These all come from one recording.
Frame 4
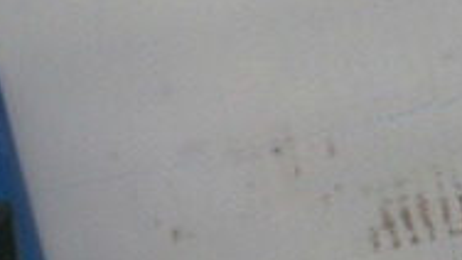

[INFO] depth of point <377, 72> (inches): 12.7
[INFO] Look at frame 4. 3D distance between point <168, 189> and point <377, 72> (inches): 5.5
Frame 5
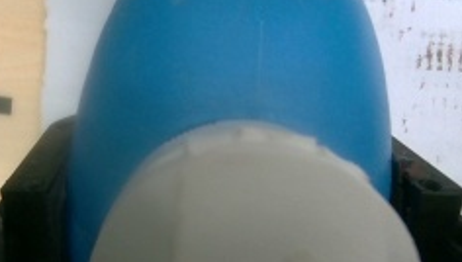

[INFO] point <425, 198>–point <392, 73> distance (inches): 17.8
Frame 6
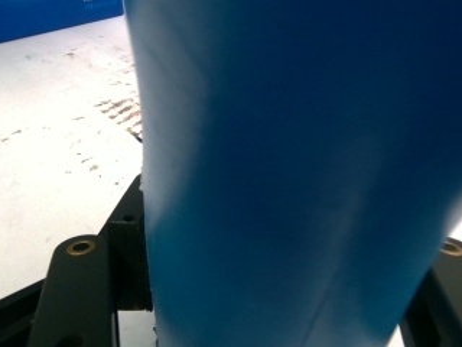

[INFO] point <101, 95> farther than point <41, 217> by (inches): 3.9
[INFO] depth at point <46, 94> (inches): 10.3
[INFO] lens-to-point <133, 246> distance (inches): 3.1
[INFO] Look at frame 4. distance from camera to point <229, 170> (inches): 12.3
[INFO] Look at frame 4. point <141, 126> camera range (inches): 12.2
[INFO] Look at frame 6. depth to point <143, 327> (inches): 4.8
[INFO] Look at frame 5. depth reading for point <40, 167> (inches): 3.0
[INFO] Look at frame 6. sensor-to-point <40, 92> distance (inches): 10.4
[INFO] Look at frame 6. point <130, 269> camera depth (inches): 3.1
